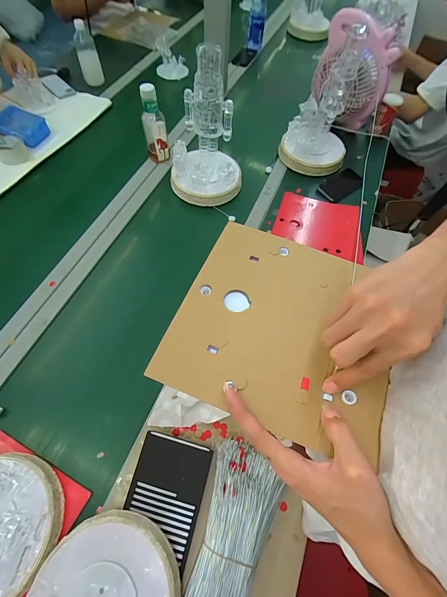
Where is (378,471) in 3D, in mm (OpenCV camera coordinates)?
(125, 139, 232)

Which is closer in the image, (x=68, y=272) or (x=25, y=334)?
(x=25, y=334)

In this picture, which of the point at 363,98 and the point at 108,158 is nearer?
the point at 363,98

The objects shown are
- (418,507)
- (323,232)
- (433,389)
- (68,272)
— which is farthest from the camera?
(323,232)

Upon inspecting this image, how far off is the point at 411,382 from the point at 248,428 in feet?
0.468

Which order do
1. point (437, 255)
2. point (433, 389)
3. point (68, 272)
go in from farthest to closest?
point (68, 272), point (437, 255), point (433, 389)

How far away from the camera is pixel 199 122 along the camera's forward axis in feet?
2.469

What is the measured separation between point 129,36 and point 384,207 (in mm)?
1457

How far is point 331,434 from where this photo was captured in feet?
0.768

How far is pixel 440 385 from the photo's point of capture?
0.209m

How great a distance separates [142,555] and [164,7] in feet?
8.297

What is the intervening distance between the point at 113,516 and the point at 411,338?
0.504 metres

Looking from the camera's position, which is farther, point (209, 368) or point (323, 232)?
point (323, 232)

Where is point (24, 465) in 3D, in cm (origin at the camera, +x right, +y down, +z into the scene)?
(-33.7, 28.2, 48.8)

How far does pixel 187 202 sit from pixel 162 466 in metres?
0.690

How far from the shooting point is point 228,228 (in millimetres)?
373

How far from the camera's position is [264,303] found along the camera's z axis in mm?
317

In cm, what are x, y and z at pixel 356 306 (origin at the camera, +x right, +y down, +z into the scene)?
(11.0, 0.7, 23.8)

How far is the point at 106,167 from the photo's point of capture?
1179 millimetres

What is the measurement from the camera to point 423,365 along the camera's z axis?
23.8 centimetres

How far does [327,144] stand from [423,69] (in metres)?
0.894

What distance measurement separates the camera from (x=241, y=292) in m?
0.325

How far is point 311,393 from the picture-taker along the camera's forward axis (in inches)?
10.67
